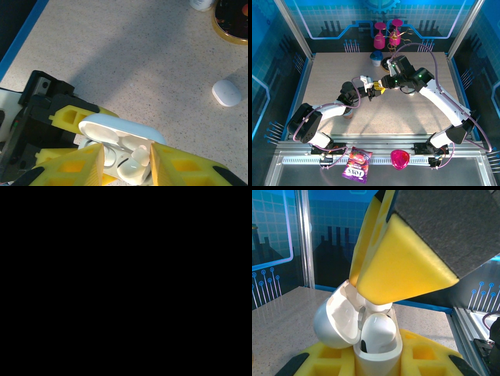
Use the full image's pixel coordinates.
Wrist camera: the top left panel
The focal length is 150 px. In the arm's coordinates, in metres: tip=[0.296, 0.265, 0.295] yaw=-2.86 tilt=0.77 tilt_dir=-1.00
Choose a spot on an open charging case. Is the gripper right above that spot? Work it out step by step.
Open charging case: at (119, 131)
Spot straight below the gripper: (128, 150)
Offset right in the picture ~ -0.003 m
Offset up in the picture ~ 0.012 m
Picture right, in the arm's axes = (cos(yaw), sin(yaw)) = (cos(-2.86), sin(-2.86)) = (-0.961, -0.278)
Picture up, in the arm's axes = (-sin(yaw), cos(yaw)) = (0.278, -0.961)
Move = offset right * picture right + offset up * picture up = -0.003 * (-0.961, -0.278) + 0.012 * (0.278, -0.961) = (0.006, -0.011) m
Goal = tip + move = (0.296, 0.265) + (0.006, -0.011) = (0.302, 0.254) m
Distance to move = sqrt(0.006**2 + (-0.011)**2) = 0.013 m
Lined up (within 0.02 m)? 0.013 < 0.02, so yes
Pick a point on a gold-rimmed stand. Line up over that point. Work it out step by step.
Gold-rimmed stand: at (232, 17)
Spot straight below the gripper: (128, 150)
Offset right in the picture ~ 0.190 m
Offset up in the picture ~ 0.275 m
Picture right, in the arm's axes = (cos(yaw), sin(yaw)) = (cos(-2.86), sin(-2.86)) = (-0.961, -0.278)
Picture up, in the arm's axes = (-sin(yaw), cos(yaw)) = (0.278, -0.961)
Move = offset right * picture right + offset up * picture up = 0.190 * (-0.961, -0.278) + 0.275 * (0.278, -0.961) = (-0.106, -0.317) m
Goal = tip + move = (0.296, 0.265) + (-0.106, -0.317) = (0.190, -0.052) m
Distance to move = sqrt((-0.106)**2 + (-0.317)**2) = 0.334 m
Lined up before the move (within 0.02 m)? 0.334 >= 0.02, so no
